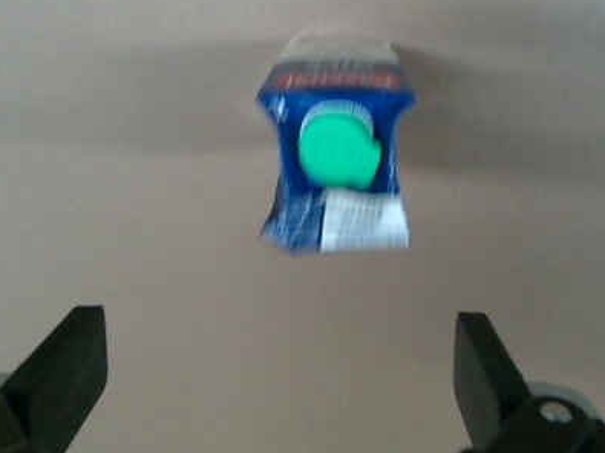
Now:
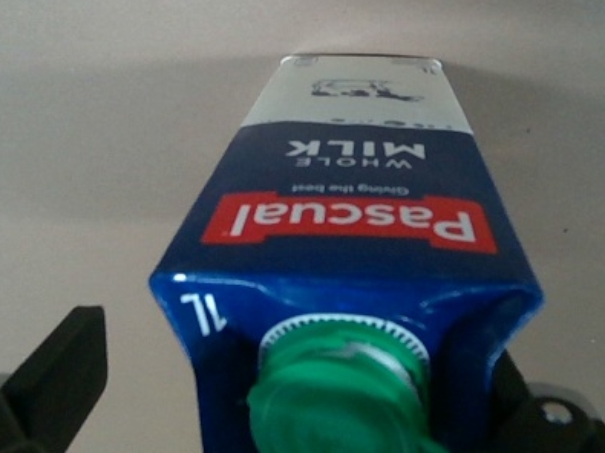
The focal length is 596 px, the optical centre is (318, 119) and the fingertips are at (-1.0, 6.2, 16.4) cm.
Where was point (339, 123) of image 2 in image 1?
[330, 58]
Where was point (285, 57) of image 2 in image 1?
[292, 38]
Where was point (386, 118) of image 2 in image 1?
[354, 58]
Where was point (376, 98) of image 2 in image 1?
[348, 55]
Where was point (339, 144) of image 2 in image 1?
[330, 64]
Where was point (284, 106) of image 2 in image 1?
[296, 55]
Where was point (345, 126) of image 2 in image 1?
[333, 59]
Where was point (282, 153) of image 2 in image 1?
[304, 66]
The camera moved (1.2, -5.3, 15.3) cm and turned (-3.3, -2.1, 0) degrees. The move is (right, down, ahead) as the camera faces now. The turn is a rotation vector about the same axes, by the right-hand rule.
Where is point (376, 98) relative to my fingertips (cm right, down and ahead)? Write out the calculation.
In image 1: (348, 55)
Lens distortion: small
Corrected for the turn = (348, 55) rotated by (3.3, 2.1, 0) degrees = (370, 20)
Disparity in y = 20 − 98 = -78 px
Pixels from centre = 20 − 119 = -99 px
Depth = (focal length × move down − pixels from centre × move ahead) ÷ disparity = (596 × (-5.3) − (-99) × 15.3) ÷ (-78) = (-3158.8 − (-1514.7)) ÷ (-78) = -1644.1 ÷ (-78) = 21.1 cm
Right of the camera = (x − centre x) × depth ÷ focal length = (376 − 318) × 21.1 ÷ 596 = 2.1 cm
Down from the camera = (y − centre y) × depth ÷ focal length = (98 − 119) × 21.1 ÷ 596 = -0.7 cm
From the fingertips = (right, down, depth) − fingertips = (2.1, -0.7, 21.1) − (-1.0, 6.2, 16.4) = (3.1, -6.9, 4.7) cm
Between the fingers? no
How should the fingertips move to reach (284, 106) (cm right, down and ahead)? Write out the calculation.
In image 1: (296, 55)
Lens distortion: small
Corrected for the turn = (296, 55) rotated by (3.3, 2.1, 0) degrees = (318, 20)
Disparity in y = 20 − 106 = -86 px
Pixels from centre = 20 − 119 = -99 px
Depth = (focal length × move down − pixels from centre × move ahead) ÷ disparity = (596 × (-5.3) − (-99) × 15.3) ÷ (-86) = (-3158.8 − (-1514.7)) ÷ (-86) = -1644.1 ÷ (-86) = 19.1 cm
Right of the camera = (x − centre x) × depth ÷ focal length = (284 − 318) × 19.1 ÷ 596 = -1.1 cm
Down from the camera = (y − centre y) × depth ÷ focal length = (106 − 119) × 19.1 ÷ 596 = -0.4 cm
From the fingertips = (right, down, depth) − fingertips = (-1.1, -0.4, 19.1) − (-1.0, 6.2, 16.4) = (-0.1, -6.6, 2.7) cm
Between the fingers? no
